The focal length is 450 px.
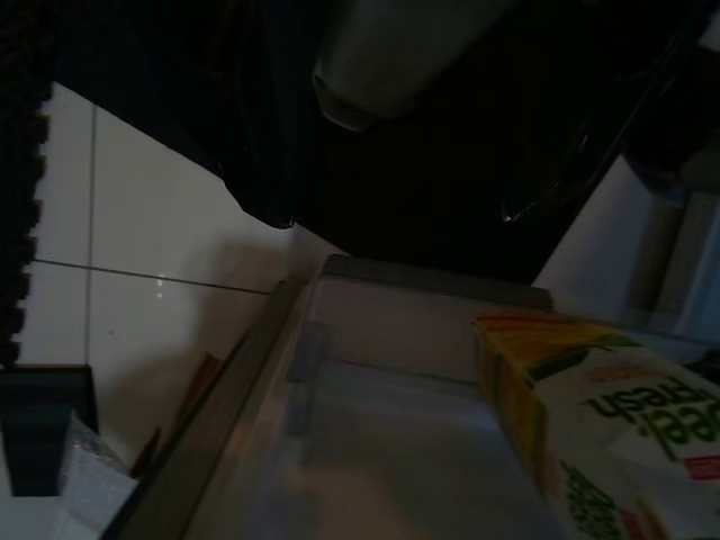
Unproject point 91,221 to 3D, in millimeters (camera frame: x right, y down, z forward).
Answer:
(-382, -82, 634)

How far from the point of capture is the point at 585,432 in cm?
17.5

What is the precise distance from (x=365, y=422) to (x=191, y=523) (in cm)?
14.5

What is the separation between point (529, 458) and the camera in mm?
223

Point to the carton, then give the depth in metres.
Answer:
[596, 428], 0.174 metres

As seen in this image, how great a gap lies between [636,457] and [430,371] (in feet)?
0.616

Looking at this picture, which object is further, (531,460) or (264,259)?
(264,259)

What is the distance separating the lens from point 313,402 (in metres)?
0.286

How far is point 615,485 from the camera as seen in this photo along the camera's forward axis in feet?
0.516

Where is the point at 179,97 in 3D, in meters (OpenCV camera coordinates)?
(-0.028, -0.028, 0.069)

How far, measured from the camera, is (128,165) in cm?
62.0

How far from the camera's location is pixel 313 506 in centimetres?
20.3

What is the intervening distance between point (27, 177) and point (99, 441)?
0.444 m

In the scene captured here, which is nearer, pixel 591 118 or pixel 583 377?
pixel 591 118

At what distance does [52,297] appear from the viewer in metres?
0.654

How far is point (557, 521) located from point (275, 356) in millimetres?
192

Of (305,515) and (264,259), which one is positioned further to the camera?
(264,259)

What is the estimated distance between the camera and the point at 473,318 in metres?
0.321
